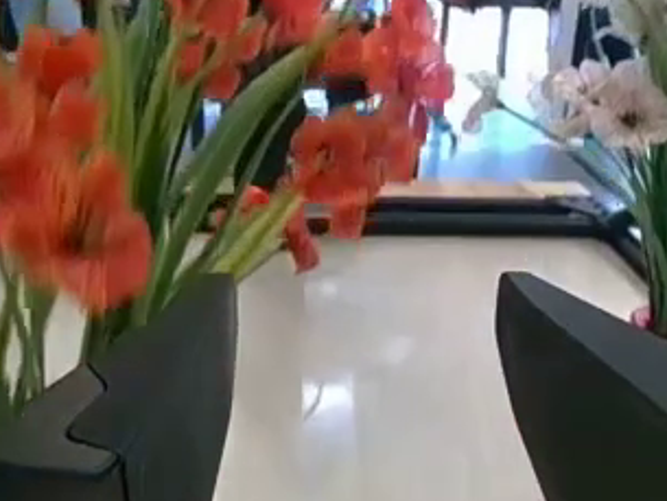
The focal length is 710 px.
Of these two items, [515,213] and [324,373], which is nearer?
[324,373]

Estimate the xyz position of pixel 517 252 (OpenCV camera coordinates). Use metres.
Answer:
(0.185, 0.001, 0.726)

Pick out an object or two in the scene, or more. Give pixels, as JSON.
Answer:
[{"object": "red-orange blossoms", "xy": [57, 152]}]

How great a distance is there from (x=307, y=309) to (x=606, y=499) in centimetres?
52.8

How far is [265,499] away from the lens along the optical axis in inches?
16.12

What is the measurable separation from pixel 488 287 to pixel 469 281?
0.068 ft

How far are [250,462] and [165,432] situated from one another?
38.6 cm

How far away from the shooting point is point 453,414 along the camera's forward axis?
48.4 cm

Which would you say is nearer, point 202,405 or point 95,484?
point 95,484

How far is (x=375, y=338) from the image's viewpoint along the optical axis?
568 mm

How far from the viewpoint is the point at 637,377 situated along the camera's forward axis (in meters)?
0.074

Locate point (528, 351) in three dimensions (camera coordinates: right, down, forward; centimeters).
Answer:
(2.6, 1.3, 9.8)

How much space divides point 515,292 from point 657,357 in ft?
0.086

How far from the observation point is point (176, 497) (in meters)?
0.073

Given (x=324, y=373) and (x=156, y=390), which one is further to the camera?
(x=324, y=373)

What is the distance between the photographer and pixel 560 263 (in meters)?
0.701

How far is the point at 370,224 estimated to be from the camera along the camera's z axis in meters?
0.752

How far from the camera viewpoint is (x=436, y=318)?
60.0 cm
